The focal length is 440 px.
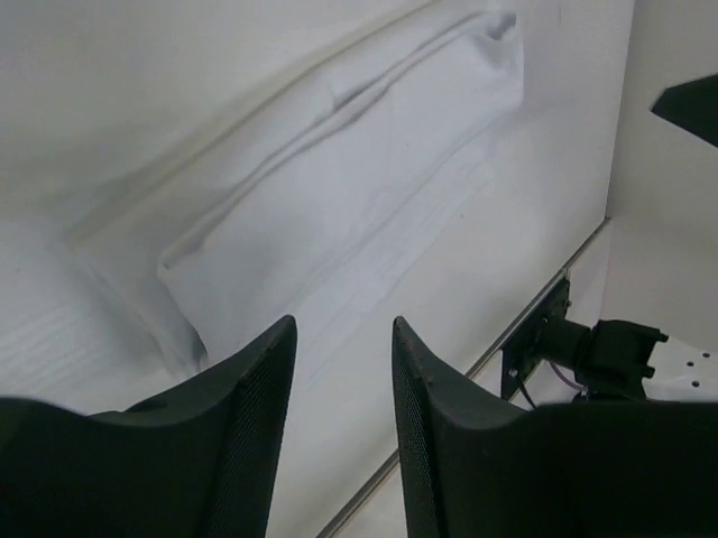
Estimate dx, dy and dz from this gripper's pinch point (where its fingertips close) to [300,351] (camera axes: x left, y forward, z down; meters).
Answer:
(0.033, 0.143, 0.035)

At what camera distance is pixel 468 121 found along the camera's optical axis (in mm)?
314

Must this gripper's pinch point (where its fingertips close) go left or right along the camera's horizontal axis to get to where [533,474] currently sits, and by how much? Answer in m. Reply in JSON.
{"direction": "right", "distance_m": 0.020}

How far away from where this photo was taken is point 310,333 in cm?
29.5

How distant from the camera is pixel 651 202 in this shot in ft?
2.27

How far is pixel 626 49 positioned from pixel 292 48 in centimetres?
57.8

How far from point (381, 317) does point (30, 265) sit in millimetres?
234

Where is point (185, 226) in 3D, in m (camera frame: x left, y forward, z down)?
(0.084, 0.213, -0.022)

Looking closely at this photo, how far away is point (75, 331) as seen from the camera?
7.46 inches

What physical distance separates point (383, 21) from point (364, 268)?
159 millimetres

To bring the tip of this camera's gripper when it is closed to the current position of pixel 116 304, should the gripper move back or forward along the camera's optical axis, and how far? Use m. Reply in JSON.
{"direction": "forward", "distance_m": 0.050}

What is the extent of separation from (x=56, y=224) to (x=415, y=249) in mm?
248

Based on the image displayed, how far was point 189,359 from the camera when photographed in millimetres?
233

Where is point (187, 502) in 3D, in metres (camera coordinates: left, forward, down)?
(0.024, 0.062, 0.033)

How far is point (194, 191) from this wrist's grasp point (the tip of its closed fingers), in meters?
0.11

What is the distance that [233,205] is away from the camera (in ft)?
0.74

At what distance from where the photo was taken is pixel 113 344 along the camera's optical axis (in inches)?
7.99

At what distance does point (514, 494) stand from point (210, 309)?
0.21m

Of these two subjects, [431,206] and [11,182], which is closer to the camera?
[11,182]

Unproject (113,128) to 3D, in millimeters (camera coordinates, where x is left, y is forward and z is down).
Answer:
(101, 179, -60)

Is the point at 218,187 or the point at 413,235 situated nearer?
the point at 218,187

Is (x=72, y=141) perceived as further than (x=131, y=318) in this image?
No

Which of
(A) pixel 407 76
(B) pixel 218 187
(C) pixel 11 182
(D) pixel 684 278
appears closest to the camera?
(C) pixel 11 182

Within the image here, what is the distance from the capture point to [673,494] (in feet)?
0.10

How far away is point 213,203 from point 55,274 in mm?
75

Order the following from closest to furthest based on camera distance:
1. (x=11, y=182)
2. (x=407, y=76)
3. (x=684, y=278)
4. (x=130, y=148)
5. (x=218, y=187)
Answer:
(x=11, y=182) → (x=130, y=148) → (x=218, y=187) → (x=407, y=76) → (x=684, y=278)

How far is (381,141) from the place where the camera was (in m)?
0.26
